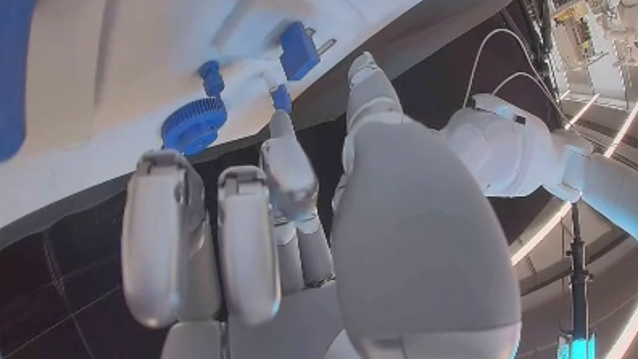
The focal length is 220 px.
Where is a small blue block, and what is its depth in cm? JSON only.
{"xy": [298, 57], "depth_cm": 12.6}
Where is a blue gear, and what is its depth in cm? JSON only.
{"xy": [194, 126], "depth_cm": 15.3}
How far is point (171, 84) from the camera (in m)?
0.11
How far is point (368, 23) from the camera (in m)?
0.19
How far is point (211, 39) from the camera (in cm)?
10.4
